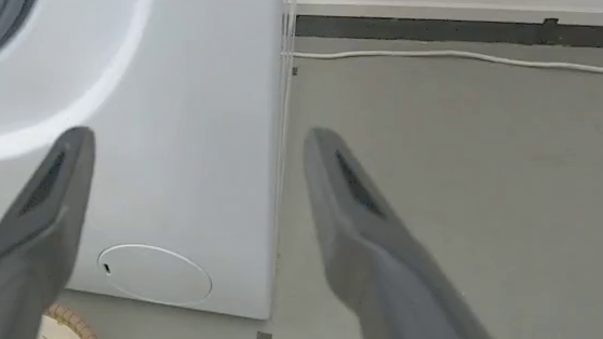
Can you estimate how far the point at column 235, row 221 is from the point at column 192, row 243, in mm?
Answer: 56
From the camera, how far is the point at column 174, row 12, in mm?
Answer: 285
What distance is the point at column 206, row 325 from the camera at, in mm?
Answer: 583
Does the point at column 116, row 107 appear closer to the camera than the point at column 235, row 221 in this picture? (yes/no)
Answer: yes
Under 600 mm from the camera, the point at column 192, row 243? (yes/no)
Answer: yes
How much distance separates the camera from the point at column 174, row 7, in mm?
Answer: 282
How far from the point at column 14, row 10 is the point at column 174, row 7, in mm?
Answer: 120
